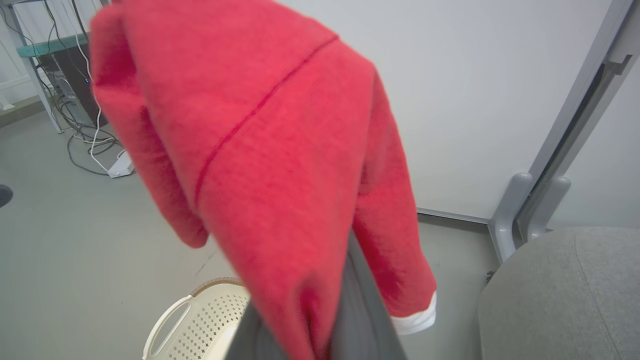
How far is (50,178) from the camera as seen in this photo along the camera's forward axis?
42.54 inches

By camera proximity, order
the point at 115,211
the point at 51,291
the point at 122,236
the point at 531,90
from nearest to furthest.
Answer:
1. the point at 531,90
2. the point at 51,291
3. the point at 122,236
4. the point at 115,211

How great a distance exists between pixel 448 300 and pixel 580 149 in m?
0.430

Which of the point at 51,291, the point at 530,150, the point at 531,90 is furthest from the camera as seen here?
the point at 51,291

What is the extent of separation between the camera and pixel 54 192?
3.245 feet

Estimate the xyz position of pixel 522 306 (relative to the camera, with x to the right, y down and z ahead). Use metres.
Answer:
(0.268, 0.169, 0.306)

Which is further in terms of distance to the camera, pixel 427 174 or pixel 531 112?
pixel 427 174

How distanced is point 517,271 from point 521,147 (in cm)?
30.0

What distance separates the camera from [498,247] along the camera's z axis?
1.956 ft

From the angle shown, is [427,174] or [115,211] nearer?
[427,174]

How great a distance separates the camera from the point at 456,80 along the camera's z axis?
477mm

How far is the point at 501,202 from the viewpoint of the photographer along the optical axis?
60.7 cm

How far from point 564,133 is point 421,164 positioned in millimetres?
284

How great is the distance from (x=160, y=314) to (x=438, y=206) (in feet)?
2.513

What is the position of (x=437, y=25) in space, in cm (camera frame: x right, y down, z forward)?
(21.7, -27.9, 43.3)

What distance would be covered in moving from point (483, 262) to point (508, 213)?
14.6 centimetres

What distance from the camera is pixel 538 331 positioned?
0.869 feet

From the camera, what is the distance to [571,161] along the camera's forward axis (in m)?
0.494

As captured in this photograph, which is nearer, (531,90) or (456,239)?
(531,90)

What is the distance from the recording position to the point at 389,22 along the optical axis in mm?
455

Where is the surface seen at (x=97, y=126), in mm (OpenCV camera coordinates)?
(-1303, -305, 1388)

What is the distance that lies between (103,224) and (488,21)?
1.203 metres

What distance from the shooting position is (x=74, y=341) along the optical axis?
52.8 centimetres
